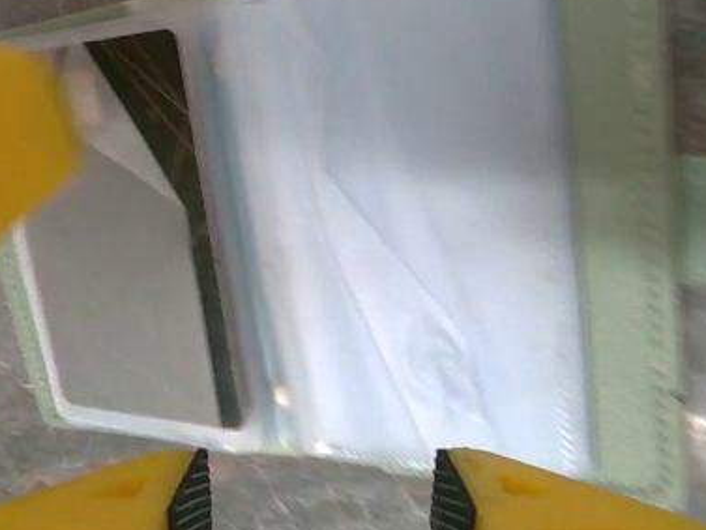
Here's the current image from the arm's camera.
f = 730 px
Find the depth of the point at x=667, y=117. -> About 11.8 cm from the camera.
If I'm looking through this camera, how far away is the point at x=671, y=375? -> The camera is 13.2 cm from the point at x=671, y=375.
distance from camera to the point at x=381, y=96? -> That's 13.2 cm.
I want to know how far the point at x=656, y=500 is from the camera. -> Around 14.0 cm.
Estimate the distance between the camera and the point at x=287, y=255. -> 14.9 cm or so.
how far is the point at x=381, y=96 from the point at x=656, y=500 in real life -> Around 9.0 cm.
